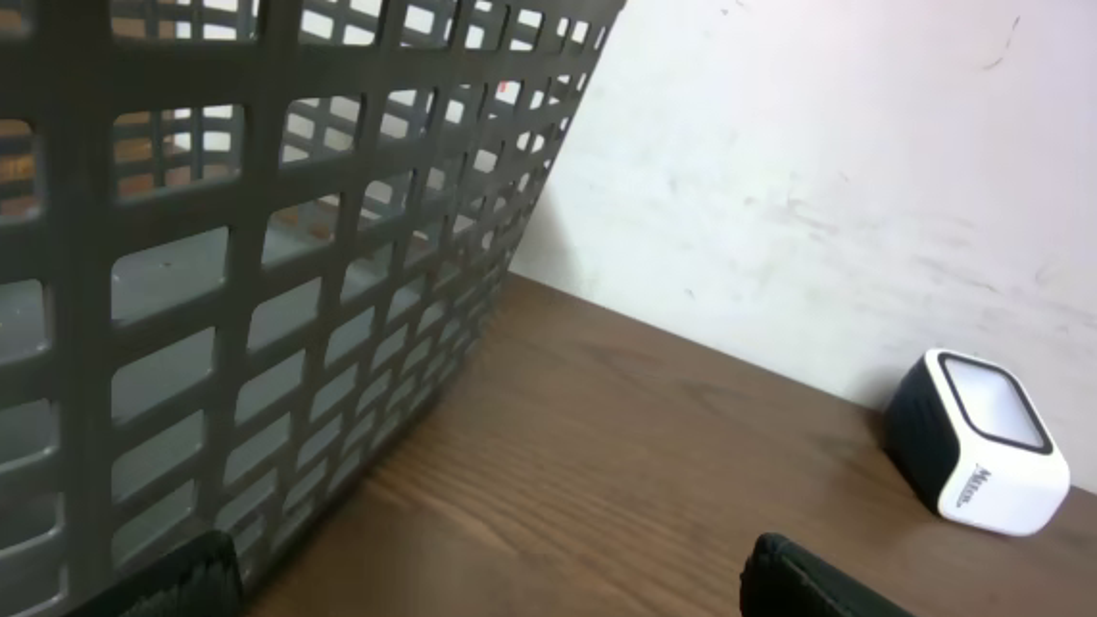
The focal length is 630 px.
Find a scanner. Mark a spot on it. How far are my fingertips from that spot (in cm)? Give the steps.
Where the fingertips would meet: pixel (481, 567), depth ≈ 9.5 cm
Scanner: pixel (980, 443), depth ≈ 43.9 cm
Ahead = object depth - fingertip depth = 43.9 - 9.5 = 34.4 cm
Right of the fingertips ≈ 35.2 cm
Down from the fingertips ≈ 3.5 cm
Straight-line distance = √(ahead² + right² + down²) = √(34.4² + 35.2² + 3.5²) = 49.3 cm
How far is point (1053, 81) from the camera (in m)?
0.447
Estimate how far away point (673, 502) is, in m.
0.398
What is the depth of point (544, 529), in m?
0.350
